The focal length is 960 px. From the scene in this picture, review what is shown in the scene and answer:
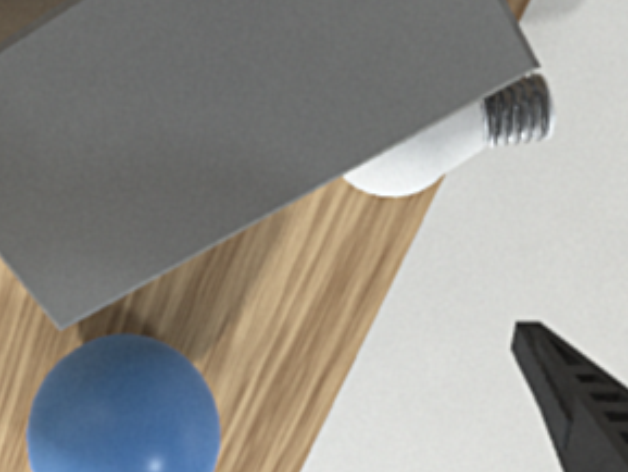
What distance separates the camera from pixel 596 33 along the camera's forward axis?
0.252m

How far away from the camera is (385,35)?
17.4cm

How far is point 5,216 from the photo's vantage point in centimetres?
18.2

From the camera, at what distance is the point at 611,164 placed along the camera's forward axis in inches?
10.68

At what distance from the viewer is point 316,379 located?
29.5 centimetres

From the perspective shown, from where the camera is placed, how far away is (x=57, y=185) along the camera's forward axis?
0.591 ft

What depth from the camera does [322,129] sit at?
0.182 m
